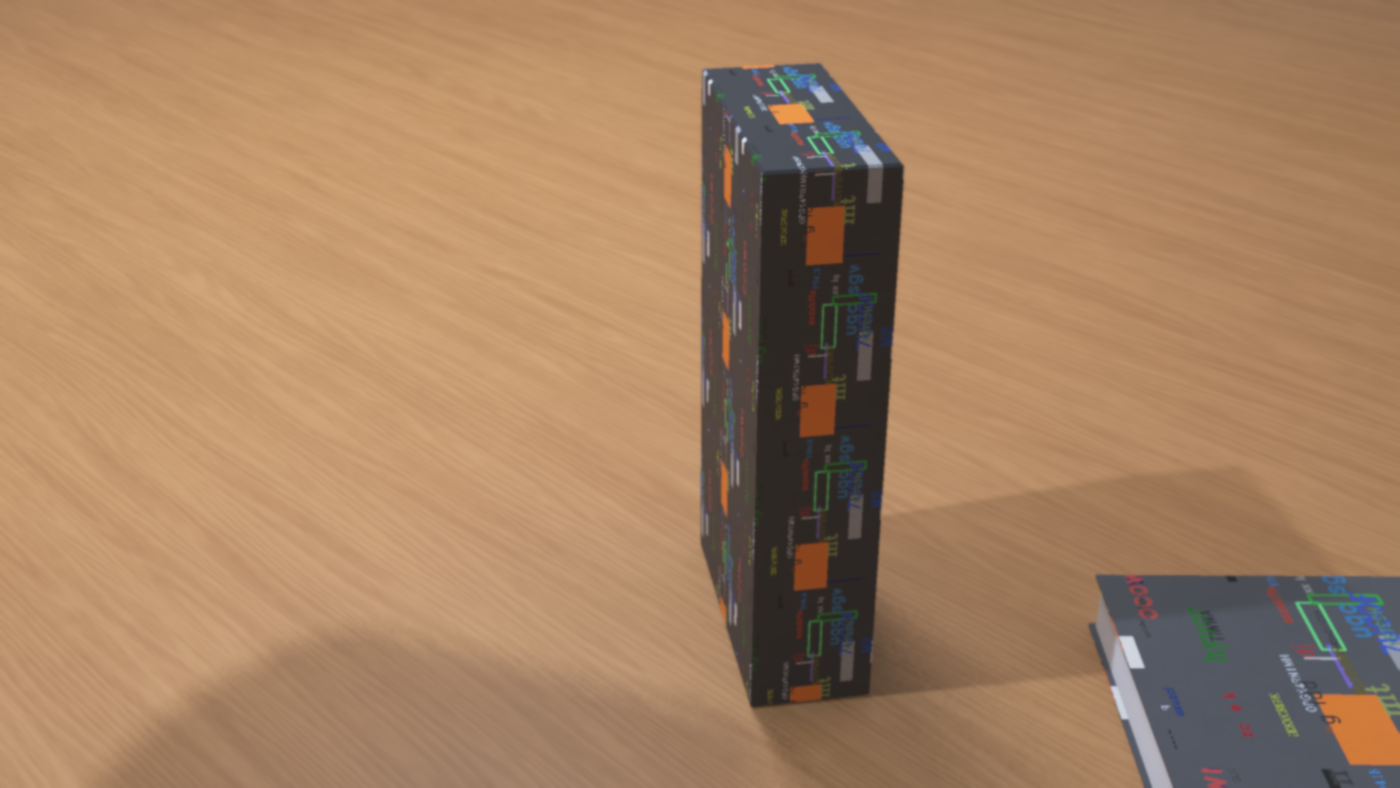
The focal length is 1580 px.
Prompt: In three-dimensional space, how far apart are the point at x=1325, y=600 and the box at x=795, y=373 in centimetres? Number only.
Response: 19.8

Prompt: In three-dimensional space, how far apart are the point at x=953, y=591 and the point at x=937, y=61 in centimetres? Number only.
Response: 62.3

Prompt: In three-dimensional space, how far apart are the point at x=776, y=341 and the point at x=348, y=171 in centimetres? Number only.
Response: 52.8

